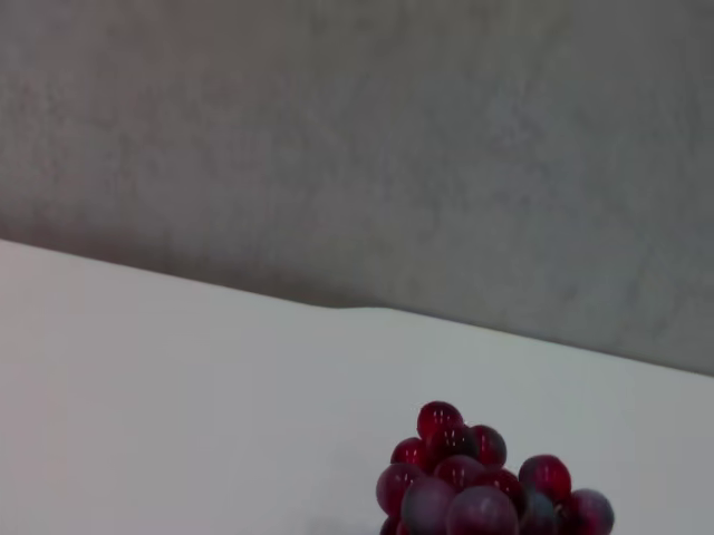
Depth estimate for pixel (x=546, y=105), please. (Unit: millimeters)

469

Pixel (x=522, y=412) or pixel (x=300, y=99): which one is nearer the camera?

pixel (x=522, y=412)

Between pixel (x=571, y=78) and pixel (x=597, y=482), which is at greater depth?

pixel (x=571, y=78)

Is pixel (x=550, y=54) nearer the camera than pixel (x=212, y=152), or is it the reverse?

pixel (x=550, y=54)

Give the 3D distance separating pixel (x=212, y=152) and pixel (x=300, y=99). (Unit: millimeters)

83

